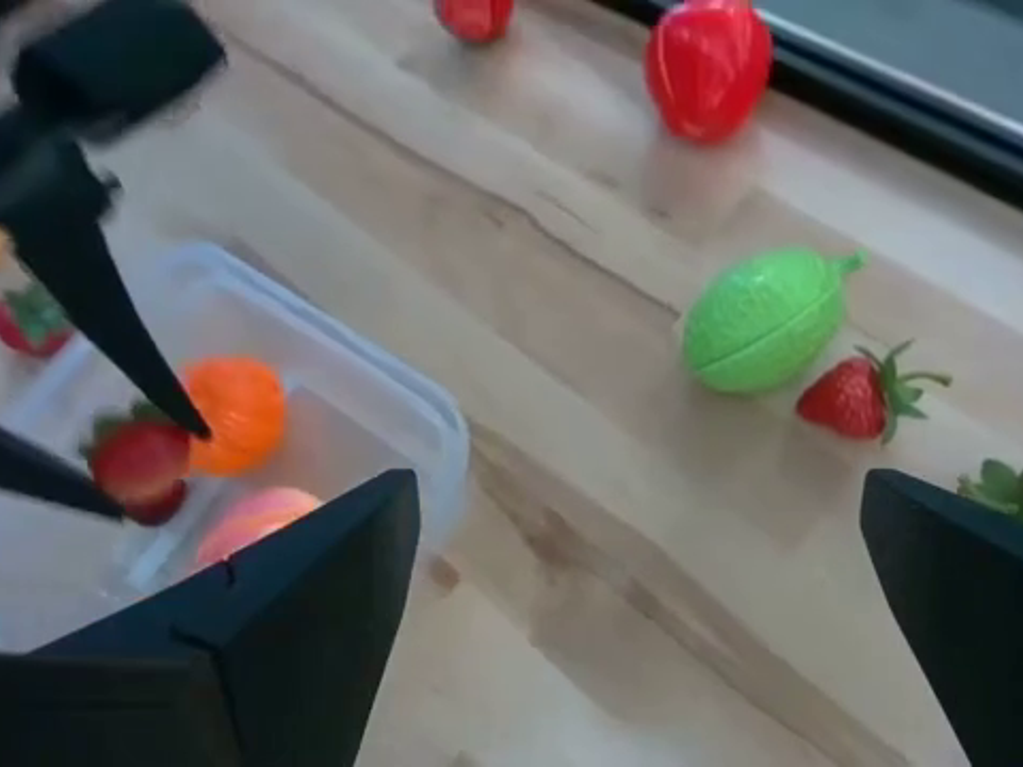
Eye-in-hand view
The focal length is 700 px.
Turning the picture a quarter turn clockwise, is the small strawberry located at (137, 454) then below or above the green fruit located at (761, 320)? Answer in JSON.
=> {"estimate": "above"}
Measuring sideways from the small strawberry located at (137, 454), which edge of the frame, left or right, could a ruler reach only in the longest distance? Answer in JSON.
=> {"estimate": "right"}
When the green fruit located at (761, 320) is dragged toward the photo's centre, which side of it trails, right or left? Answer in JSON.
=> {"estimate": "right"}
